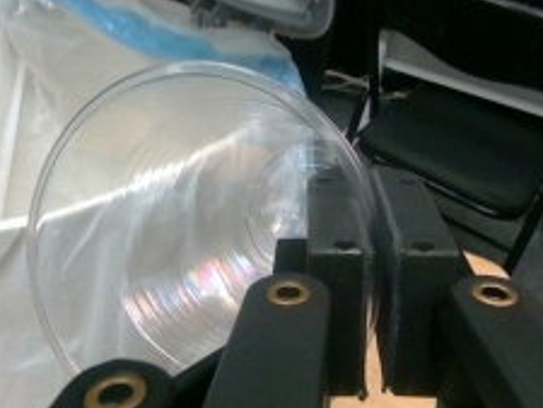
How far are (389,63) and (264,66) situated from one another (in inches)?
67.61

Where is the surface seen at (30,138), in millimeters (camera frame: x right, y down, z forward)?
(-148, -41, 334)

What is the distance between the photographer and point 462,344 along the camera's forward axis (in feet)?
0.217

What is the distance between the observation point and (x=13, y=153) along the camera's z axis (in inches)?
12.94

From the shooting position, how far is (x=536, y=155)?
42.21 inches

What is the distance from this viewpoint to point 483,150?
41.85 inches

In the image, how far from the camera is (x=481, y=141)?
1094mm

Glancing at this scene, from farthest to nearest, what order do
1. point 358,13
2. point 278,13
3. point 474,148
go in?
point 358,13
point 474,148
point 278,13

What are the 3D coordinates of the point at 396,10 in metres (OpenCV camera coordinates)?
(0.228, -0.350, 0.924)

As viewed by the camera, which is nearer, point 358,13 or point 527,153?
point 527,153

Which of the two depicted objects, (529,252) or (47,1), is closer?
(47,1)

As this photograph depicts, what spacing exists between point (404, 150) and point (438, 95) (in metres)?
0.320

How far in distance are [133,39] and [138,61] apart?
56 mm

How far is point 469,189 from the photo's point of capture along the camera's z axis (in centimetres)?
95.7

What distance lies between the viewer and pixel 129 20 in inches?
10.19

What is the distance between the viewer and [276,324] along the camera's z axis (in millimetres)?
66

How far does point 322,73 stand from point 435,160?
113.3cm
